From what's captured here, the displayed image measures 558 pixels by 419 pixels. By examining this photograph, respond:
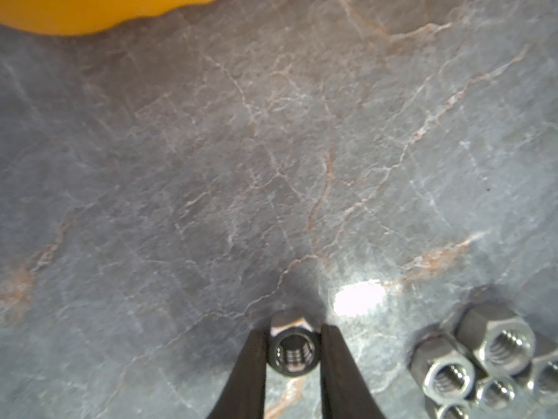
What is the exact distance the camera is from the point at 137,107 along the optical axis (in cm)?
8.5

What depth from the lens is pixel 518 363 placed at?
0.312 feet

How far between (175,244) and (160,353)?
0.044m

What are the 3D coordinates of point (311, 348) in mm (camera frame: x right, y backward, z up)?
(13, -92, -51)

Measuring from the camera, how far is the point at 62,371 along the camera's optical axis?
0.099 meters

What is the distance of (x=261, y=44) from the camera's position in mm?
83

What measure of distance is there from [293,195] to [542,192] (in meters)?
0.108

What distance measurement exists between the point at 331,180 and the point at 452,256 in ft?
0.203

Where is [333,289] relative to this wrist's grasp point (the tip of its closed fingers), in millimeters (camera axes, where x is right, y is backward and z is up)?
(19, -3, 18)

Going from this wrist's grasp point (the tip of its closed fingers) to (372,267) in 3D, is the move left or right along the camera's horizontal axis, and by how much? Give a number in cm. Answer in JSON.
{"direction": "right", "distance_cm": 3.6}

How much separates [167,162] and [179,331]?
0.208 feet

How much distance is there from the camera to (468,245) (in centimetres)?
9.9

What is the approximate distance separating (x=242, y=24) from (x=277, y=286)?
92mm

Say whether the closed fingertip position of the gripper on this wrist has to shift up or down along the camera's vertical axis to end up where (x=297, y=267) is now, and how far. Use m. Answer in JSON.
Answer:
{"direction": "up", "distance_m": 0.027}

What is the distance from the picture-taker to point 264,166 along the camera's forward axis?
9.0cm

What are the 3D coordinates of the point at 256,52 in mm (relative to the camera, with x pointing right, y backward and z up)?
(-8, -84, 52)

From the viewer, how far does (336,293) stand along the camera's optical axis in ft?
0.325

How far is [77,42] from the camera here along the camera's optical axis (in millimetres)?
81

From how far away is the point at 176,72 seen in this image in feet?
0.274

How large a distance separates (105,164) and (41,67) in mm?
35

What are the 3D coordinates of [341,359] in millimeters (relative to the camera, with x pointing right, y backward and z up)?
(20, -75, -45)

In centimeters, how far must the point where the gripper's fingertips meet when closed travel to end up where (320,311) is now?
1.7
